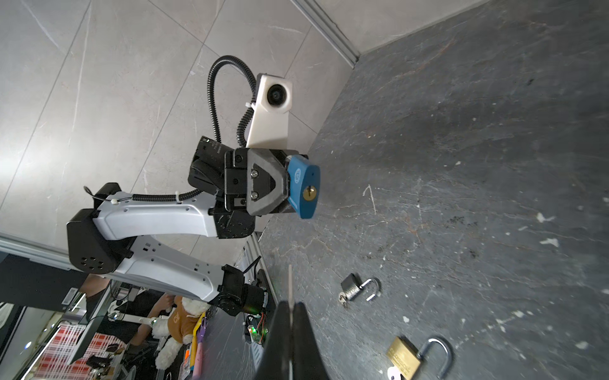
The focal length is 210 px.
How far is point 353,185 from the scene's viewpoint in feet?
1.556

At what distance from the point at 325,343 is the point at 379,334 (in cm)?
10.8

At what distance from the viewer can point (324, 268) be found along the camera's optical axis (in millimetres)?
442

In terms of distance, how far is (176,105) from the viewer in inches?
25.76

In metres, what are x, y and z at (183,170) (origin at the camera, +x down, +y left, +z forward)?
(-0.062, 0.358, 0.708)

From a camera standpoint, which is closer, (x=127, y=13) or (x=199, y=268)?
(x=199, y=268)

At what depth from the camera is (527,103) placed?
0.271m

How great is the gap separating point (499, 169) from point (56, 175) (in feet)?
3.233

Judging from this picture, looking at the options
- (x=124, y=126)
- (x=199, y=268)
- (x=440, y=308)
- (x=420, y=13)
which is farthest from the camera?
(x=124, y=126)

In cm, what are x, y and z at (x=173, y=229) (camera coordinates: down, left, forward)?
(6.1, 19.7, 35.8)

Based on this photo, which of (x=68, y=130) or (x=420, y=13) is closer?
(x=420, y=13)

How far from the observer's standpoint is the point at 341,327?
13.90 inches

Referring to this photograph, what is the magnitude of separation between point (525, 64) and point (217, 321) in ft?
3.114

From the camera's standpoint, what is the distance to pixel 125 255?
0.382 meters

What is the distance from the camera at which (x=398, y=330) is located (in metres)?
0.282

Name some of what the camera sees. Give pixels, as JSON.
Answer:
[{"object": "small silver key", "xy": [290, 286]}]

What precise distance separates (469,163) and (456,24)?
312 millimetres

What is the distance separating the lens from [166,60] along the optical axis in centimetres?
61.8
